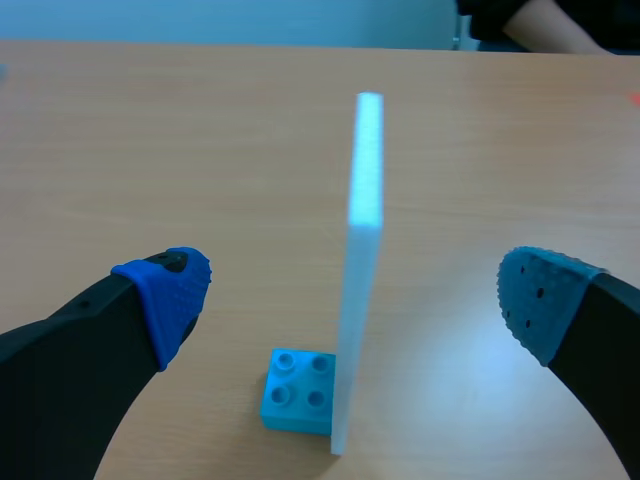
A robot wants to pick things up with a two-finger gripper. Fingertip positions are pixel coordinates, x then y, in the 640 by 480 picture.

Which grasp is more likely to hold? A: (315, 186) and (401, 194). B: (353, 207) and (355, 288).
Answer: A

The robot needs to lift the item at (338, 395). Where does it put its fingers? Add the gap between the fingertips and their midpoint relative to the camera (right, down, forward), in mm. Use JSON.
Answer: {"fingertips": [[299, 247], [406, 254]], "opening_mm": 28, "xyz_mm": [8, 1, 104]}

